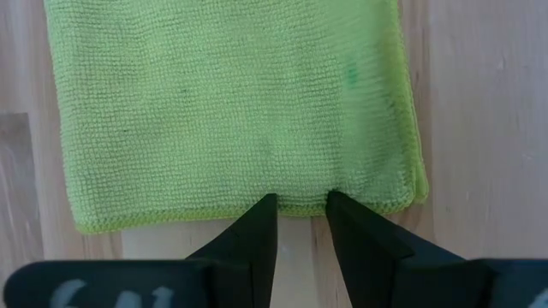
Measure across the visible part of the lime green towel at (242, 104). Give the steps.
Actual size ≈ 13.2 cm
Opposite edges: (61, 117), (411, 93)
Apparent size = √((411 - 61)² + (117 - 93)²) = 351 px
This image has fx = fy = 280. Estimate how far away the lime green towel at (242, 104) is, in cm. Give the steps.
Depth = focal length × actual size / apparent size = 280 × 13.2 / 351 = 10.5 cm
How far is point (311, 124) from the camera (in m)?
0.10
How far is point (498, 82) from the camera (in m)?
0.09
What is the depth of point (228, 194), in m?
0.11
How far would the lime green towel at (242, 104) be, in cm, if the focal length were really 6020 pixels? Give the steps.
Depth = focal length × actual size / apparent size = 6020 × 13.2 / 351 = 226.4 cm
